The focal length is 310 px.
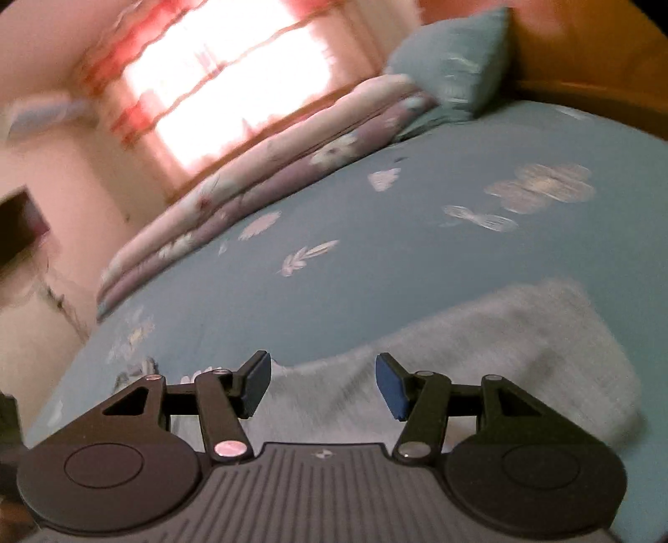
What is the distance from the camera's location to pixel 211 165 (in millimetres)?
2265

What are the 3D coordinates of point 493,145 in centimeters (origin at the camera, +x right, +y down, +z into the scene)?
(32.3, -27.4, 49.5)

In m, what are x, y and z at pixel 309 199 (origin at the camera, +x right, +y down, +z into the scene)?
(-0.047, -0.227, 0.791)

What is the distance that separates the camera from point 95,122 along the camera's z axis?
1.925 m

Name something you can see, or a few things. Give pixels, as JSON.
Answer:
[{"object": "bright window", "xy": [226, 76]}]

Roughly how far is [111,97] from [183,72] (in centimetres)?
74.8

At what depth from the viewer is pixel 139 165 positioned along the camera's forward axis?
2202 mm

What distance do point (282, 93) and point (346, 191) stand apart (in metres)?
1.785

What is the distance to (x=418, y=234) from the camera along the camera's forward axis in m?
0.394

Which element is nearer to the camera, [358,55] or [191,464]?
[191,464]

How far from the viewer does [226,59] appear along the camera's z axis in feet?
5.791

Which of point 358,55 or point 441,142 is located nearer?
point 441,142

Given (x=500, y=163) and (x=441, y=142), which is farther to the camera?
(x=441, y=142)

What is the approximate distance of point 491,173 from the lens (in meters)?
0.416

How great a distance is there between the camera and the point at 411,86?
781mm

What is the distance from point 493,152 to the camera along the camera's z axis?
1.548 feet

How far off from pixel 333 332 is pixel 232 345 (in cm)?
16.9

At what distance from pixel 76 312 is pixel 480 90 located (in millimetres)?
2337
